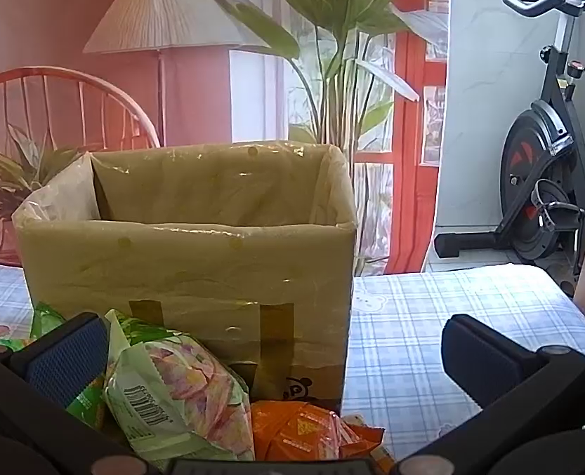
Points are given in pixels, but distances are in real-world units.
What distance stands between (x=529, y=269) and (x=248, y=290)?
0.52 m

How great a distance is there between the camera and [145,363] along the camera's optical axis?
32.2cm

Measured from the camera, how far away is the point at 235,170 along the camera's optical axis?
584 millimetres

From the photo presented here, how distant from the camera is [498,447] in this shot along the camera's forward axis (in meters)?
0.06

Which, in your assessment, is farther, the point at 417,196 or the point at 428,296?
the point at 417,196

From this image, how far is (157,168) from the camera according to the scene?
0.59 meters

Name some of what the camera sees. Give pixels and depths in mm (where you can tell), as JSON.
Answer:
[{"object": "orange packet", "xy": [312, 432], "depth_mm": 377}, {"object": "exercise bike", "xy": [543, 172]}, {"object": "pale green packet", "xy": [178, 397], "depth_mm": 323}]

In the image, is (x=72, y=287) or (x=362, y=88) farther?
(x=362, y=88)

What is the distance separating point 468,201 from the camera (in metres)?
1.89

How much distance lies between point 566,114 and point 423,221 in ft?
2.19

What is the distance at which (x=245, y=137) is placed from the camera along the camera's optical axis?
82.2 centimetres

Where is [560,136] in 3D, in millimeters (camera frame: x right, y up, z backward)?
(750, 265, -1306)

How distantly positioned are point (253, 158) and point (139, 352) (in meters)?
0.30

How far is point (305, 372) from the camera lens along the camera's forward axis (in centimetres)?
46.4

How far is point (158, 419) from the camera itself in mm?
320

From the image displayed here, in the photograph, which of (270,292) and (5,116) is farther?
(5,116)

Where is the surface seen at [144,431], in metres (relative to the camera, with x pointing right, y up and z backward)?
(-0.097, -0.132, -0.326)

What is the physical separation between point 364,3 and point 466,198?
1.26 metres
